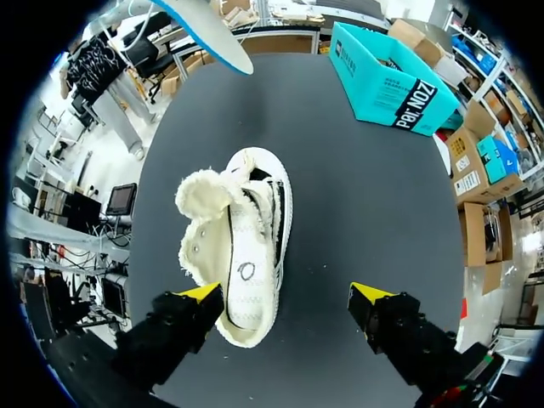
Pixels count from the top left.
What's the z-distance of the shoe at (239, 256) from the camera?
~21.2 centimetres.
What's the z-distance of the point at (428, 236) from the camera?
~24.5 centimetres.
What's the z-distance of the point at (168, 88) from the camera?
~110.8 centimetres.
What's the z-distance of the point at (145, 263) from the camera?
~23.9 centimetres.
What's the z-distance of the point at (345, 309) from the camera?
~22.1 centimetres.
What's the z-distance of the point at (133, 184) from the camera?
~73.8 centimetres.
